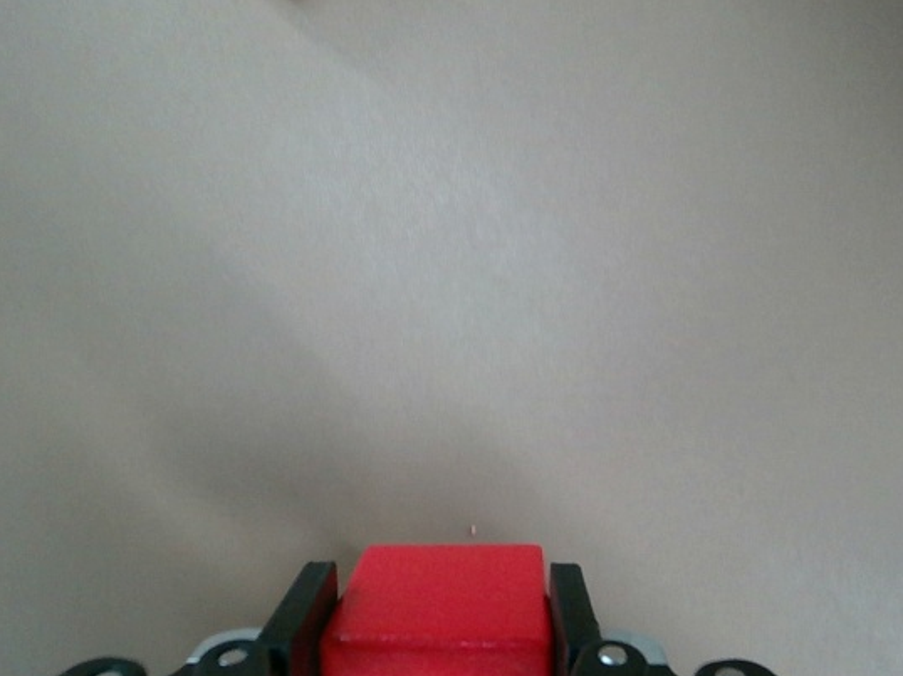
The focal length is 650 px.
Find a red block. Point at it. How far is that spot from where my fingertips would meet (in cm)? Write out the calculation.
Where the fingertips would meet: at (441, 598), depth: about 16.4 cm
Red block: at (437, 638), depth: about 13.5 cm
Ahead = object depth - fingertip depth = 13.5 - 16.4 = -2.9 cm
Right of the fingertips: about 0.1 cm
Down from the fingertips: about -0.3 cm
Total distance = sqrt(ahead^2 + right^2 + down^2) = sqrt((-2.9)^2 + 0.1^2 + (-0.3)^2) = 2.9 cm
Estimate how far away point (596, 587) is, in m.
0.270
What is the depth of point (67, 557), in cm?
26.3
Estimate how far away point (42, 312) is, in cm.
26.4
